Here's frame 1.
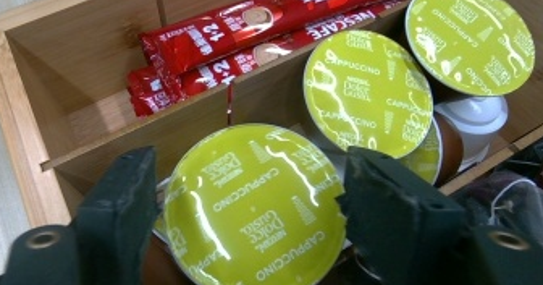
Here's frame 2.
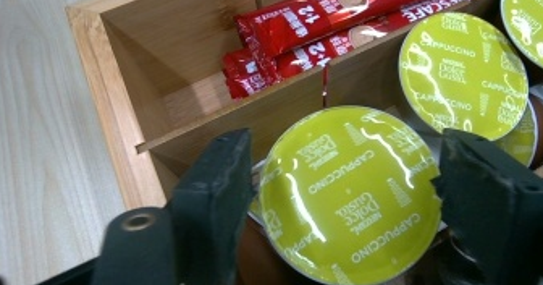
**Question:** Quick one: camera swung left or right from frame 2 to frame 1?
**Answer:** Right

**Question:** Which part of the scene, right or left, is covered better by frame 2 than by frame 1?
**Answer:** Left

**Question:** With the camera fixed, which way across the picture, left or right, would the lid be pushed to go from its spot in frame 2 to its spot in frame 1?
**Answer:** Left

